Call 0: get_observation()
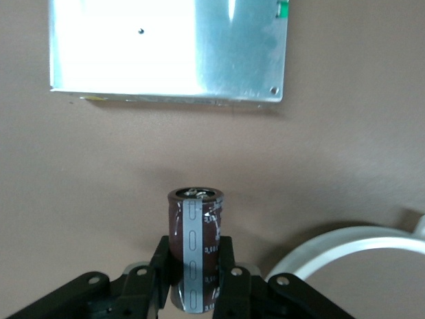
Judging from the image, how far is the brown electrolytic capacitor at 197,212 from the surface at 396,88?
roughly 16.2 centimeters
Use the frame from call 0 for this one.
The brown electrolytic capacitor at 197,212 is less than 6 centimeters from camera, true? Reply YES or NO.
NO
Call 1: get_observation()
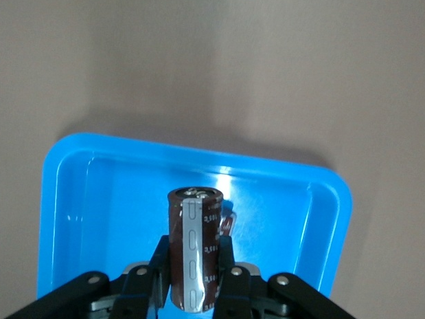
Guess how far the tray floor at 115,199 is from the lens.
roughly 25.0 centimeters
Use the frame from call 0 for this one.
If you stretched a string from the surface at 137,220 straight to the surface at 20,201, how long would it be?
roughly 8.8 centimeters
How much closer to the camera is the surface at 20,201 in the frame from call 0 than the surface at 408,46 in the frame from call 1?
4.4 centimeters
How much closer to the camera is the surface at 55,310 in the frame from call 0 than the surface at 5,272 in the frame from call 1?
16.9 centimeters
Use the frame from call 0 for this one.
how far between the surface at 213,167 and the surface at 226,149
roughly 1.6 centimeters
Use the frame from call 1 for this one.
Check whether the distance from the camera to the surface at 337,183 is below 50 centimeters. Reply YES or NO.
YES
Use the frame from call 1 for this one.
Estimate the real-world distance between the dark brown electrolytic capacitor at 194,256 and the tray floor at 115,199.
roughly 14.4 centimeters
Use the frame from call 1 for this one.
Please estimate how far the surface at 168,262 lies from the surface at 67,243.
roughly 15.0 centimeters
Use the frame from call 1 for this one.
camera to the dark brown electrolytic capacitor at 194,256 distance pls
roughly 13.2 centimeters
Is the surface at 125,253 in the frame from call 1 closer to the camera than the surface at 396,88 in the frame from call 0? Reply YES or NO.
NO
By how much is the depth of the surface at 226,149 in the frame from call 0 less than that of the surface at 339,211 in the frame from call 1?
4.2 centimeters
